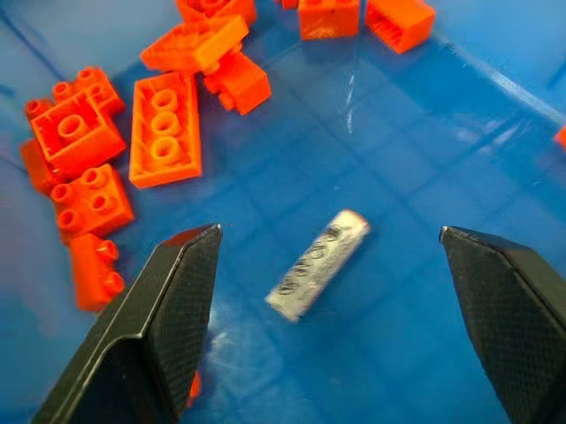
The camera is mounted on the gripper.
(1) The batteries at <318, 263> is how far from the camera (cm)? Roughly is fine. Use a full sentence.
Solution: Looking through the camera, the batteries at <318, 263> is about 14 centimetres away.
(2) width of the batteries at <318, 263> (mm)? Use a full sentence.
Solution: Edge to edge, the batteries at <318, 263> spans 15 millimetres.
